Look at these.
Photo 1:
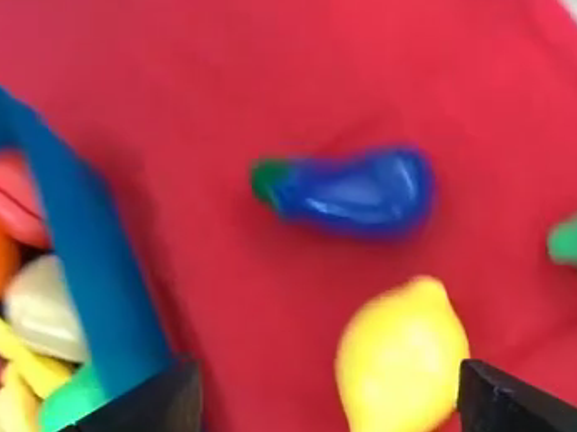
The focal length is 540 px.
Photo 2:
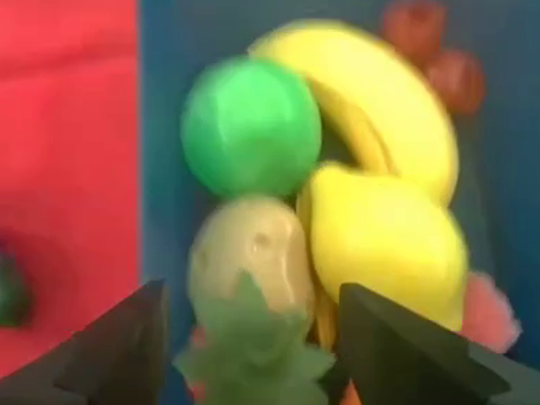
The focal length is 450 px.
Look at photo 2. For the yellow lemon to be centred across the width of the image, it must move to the left.
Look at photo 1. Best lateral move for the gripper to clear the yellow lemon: left.
